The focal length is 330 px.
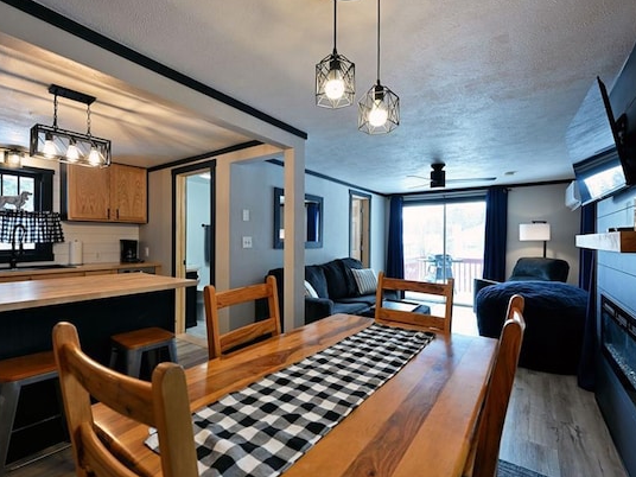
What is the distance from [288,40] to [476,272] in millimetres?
6438

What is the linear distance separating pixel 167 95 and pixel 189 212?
424 cm

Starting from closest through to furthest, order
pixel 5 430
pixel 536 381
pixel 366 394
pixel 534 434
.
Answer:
pixel 366 394 < pixel 5 430 < pixel 534 434 < pixel 536 381

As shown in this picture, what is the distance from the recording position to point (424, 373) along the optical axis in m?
1.27

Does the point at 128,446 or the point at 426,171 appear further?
the point at 426,171

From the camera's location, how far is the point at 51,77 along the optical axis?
2.02m

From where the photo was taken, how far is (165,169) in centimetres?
431

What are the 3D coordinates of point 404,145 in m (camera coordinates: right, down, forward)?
(0.91, -0.99, 3.58)

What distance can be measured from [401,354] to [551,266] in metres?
5.02

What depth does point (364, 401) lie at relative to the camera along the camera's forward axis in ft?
3.41

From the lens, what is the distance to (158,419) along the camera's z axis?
0.47 meters

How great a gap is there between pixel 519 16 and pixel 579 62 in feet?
2.36

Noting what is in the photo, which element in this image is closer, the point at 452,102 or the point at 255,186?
the point at 452,102

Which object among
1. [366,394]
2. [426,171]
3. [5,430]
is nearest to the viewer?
[366,394]

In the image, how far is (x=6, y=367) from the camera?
1639 mm

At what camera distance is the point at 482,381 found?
4.00 feet

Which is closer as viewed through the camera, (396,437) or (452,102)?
(396,437)

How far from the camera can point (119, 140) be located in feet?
11.0

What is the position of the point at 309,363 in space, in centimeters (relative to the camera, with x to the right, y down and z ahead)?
(-4, 49, 131)

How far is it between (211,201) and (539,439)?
3494 millimetres

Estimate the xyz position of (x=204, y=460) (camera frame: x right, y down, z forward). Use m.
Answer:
(-0.25, 0.50, 0.74)

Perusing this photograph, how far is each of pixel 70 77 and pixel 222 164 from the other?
1.71 m

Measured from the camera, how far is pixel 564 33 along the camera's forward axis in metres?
1.68
